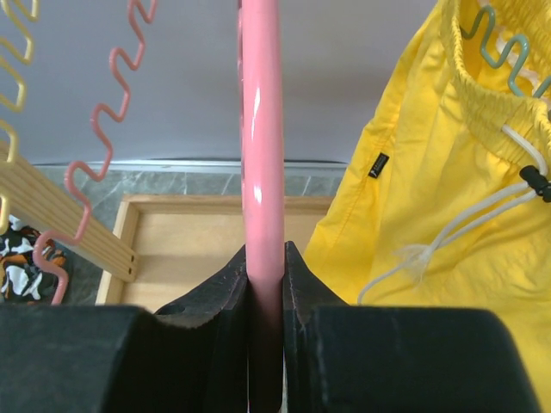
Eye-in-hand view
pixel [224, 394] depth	0.071 meters
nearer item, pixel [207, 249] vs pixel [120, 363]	Pixel [120, 363]
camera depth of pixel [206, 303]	0.078 meters
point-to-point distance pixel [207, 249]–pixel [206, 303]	0.519 meters
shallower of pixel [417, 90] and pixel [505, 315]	Pixel [505, 315]
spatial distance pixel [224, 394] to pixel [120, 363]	0.046 meters
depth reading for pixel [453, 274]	0.308 meters
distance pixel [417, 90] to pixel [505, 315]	0.216 meters
